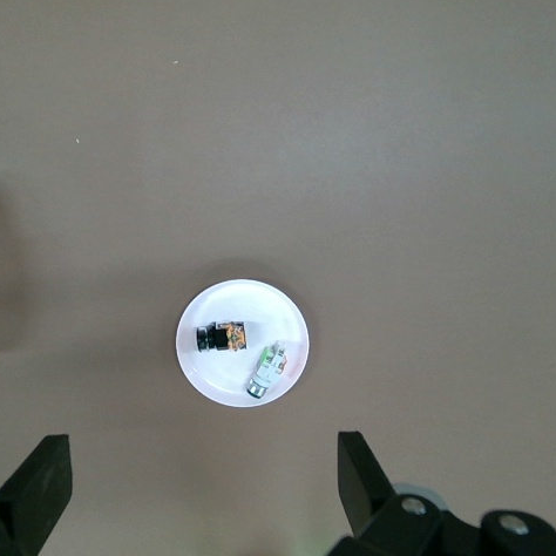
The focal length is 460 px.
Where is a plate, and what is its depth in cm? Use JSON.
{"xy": [219, 374], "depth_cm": 65.3}
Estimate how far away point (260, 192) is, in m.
0.62
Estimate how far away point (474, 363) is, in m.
0.64
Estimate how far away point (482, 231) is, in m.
0.61
